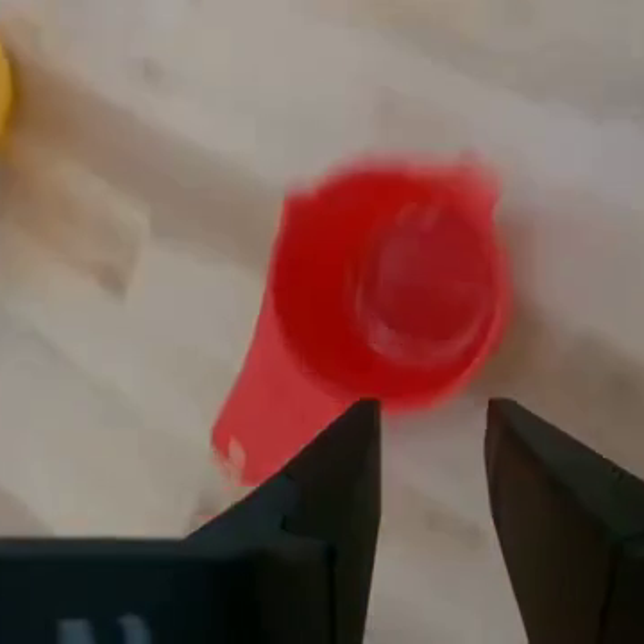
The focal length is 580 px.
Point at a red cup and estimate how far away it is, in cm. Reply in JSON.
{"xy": [383, 315], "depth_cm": 22.7}
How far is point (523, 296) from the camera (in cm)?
21.2
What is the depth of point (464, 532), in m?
0.228
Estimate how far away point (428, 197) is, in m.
0.192
